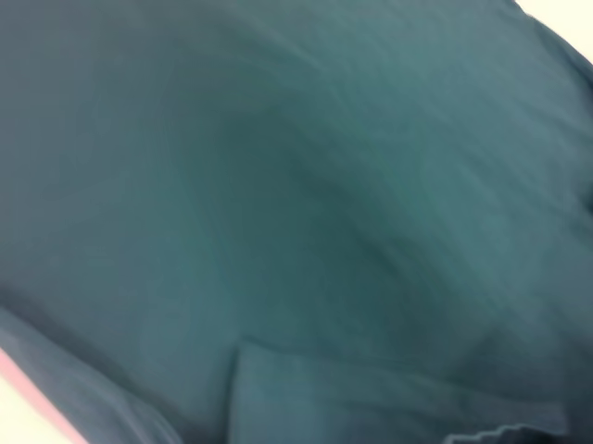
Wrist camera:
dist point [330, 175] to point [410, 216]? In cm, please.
It comes to 6.0 centimetres.

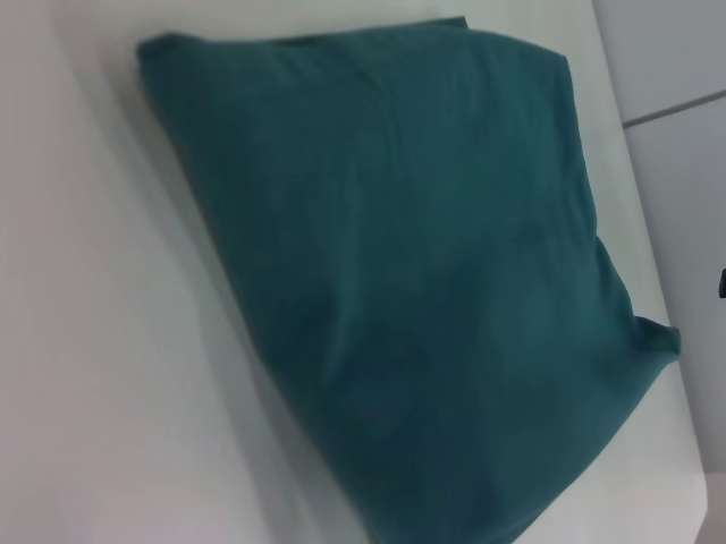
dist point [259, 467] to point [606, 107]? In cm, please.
It comes to 58.6 centimetres.

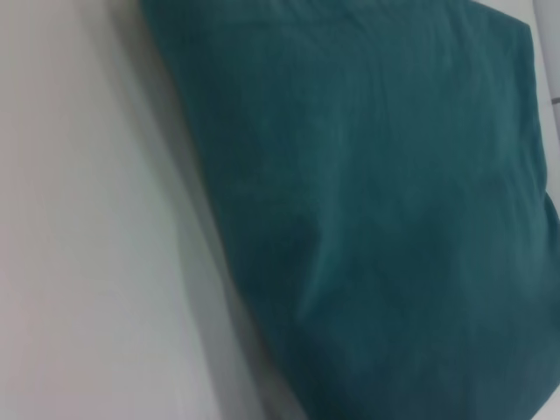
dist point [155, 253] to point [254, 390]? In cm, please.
It comes to 6.0 centimetres.

